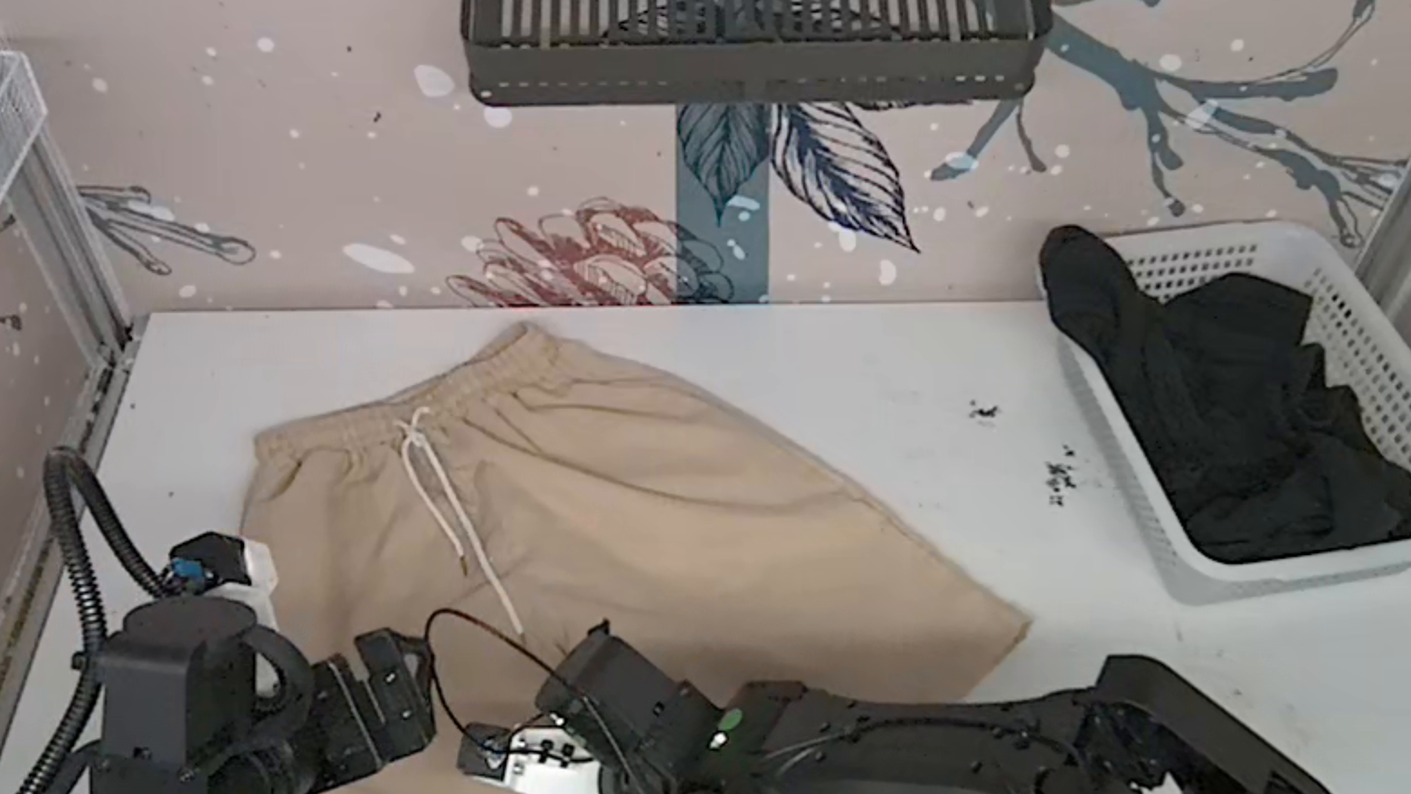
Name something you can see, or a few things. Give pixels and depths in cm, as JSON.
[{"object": "black shorts in basket", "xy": [1225, 384], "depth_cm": 110.0}]
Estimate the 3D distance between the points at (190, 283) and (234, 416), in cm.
15.8
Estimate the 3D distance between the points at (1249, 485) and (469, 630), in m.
0.708
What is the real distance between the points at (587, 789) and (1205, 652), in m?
0.498
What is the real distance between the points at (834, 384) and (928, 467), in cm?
13.0
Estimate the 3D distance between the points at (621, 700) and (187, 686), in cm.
25.1
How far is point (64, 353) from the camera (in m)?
1.227
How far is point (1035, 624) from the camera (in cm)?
101.2
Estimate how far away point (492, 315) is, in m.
1.238
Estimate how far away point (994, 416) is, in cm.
115.4
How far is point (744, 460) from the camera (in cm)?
111.6
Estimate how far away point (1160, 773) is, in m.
0.572
